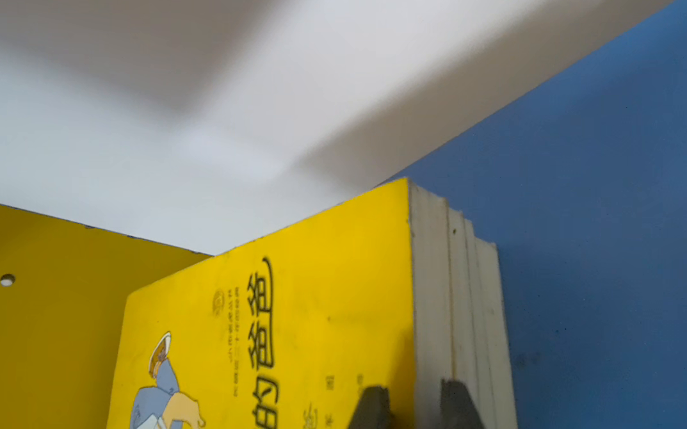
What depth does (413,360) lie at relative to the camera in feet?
0.321

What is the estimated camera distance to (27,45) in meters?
0.267

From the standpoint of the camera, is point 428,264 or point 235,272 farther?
point 235,272

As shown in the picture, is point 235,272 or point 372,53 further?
point 372,53

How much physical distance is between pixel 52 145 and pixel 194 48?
0.155 metres

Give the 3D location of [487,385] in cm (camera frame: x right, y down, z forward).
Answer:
(4.3, 4.6, 12.6)

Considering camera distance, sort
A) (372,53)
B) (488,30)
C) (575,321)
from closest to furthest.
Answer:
(575,321)
(488,30)
(372,53)

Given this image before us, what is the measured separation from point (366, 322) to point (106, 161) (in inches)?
12.56

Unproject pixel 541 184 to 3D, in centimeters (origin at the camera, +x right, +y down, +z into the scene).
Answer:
(7.4, -1.0, 15.0)

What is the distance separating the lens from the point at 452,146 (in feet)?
0.633

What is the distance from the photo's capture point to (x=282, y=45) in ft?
0.835

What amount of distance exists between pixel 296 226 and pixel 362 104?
17.0 cm

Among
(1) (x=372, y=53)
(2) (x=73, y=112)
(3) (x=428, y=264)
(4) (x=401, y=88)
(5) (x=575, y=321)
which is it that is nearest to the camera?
(3) (x=428, y=264)

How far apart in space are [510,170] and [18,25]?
10.58 inches

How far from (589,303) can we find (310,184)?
0.947 feet

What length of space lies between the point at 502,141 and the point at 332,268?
9.1cm

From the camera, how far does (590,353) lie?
12.4cm

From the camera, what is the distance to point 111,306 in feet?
0.912

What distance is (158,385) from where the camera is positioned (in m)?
0.215

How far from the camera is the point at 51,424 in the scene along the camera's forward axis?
0.828ft

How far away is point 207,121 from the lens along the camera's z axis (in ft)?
1.046

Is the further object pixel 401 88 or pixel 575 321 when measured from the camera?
pixel 401 88

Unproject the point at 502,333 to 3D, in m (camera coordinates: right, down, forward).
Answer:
(0.054, 0.037, 0.144)
